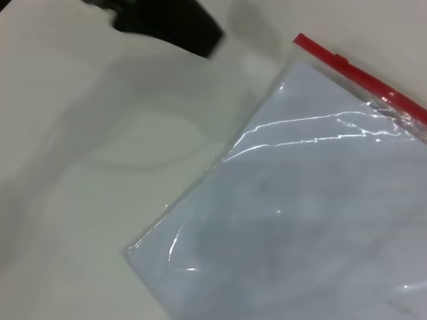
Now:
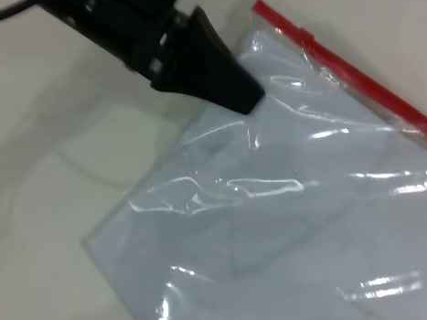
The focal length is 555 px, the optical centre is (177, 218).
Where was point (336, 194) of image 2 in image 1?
[371, 205]
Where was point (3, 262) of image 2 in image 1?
[50, 274]
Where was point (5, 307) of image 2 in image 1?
[53, 316]
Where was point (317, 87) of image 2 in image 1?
[348, 105]
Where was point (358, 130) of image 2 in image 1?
[390, 144]
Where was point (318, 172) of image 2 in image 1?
[352, 184]
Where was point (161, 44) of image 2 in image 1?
moved
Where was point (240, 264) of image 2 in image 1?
[279, 272]
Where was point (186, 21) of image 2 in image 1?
moved
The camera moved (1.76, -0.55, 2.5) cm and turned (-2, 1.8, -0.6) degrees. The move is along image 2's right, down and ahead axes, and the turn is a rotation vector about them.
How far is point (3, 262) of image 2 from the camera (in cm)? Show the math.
Same point in image 1: (50, 274)
Lens distortion: small
Corrected for the turn = (50, 274) rotated by (2, -1.8, 0.6) degrees = (31, 253)
Shift in x = 31 - 3 = 28 px
Pixels from centre = 31 - 177 = -146 px
Depth = (focal length × move right - pixels from centre × move ahead) / shift = (555 × 1.76 - (-146) × 2.5) / 28 = (976.8 - (-365)) / 28 = 1341.8 / 28 = 47.9 cm
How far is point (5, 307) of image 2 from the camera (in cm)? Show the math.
Same point in image 1: (53, 316)
Lens distortion: small
Corrected for the turn = (53, 316) rotated by (2, -1.8, 0.6) degrees = (34, 295)
Shift in x = 34 - 5 = 29 px
Pixels from centre = 34 - 177 = -143 px
Depth = (focal length × move right - pixels from centre × move ahead) / shift = (555 × 1.76 - (-143) × 2.5) / 29 = (976.8 - (-357.5)) / 29 = 1334.3 / 29 = 46.0 cm
